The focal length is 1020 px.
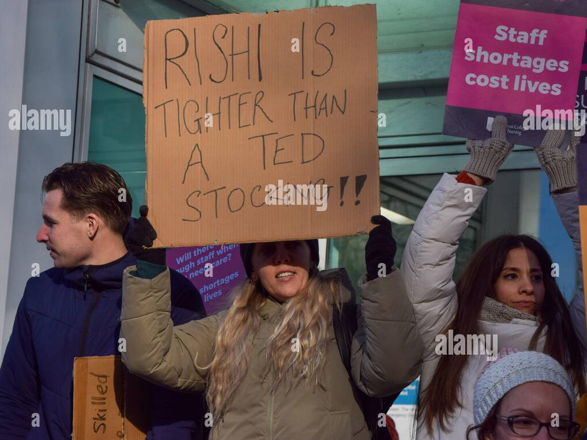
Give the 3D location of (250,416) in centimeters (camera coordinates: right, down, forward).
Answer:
(-13, 61, 313)

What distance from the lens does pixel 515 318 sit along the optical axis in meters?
3.51

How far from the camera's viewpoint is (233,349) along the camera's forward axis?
3.24 m

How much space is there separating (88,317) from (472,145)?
1.45m

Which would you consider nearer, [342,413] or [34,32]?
[342,413]

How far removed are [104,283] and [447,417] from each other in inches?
50.0

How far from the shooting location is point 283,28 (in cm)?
344

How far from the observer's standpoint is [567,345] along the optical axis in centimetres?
349

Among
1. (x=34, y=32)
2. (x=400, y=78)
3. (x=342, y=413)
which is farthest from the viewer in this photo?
(x=400, y=78)

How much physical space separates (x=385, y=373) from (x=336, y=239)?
4.53m

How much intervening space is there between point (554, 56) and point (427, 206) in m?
0.75

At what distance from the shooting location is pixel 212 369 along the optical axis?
128 inches

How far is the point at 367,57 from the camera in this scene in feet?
11.0

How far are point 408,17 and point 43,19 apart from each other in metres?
2.59

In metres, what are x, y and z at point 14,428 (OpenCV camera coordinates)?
(-0.98, 0.73, 3.55)

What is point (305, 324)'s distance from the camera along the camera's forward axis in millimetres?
3192

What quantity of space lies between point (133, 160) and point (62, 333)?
8.82 ft

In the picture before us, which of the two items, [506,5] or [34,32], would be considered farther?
[34,32]

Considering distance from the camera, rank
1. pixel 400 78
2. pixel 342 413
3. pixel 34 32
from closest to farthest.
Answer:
1. pixel 342 413
2. pixel 34 32
3. pixel 400 78

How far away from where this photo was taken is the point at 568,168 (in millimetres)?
3547

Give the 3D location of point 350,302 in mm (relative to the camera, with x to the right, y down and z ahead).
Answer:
(187, 272, 3352)

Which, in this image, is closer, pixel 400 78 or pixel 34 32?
pixel 34 32

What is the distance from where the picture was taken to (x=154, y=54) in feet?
11.4
